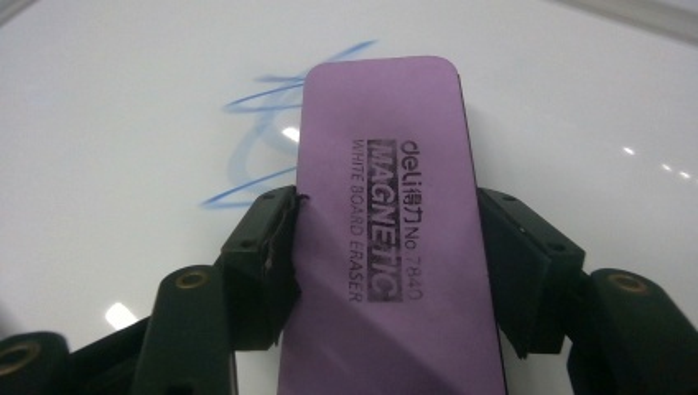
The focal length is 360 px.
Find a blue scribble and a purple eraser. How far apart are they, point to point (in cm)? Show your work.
Blue scribble: at (277, 101), depth ≈ 15.2 cm
Purple eraser: at (390, 331), depth ≈ 7.6 cm
Gap in the image plane ≈ 8.0 cm
Depth gap = 15.2 - 7.6 = 7.6 cm
Distance = √(gap in the image plane² + depth gap²) = √(8.0² + 7.6²) = 11.0 cm
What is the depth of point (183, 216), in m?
0.13
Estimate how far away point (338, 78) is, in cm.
10.1
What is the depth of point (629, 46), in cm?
14.6
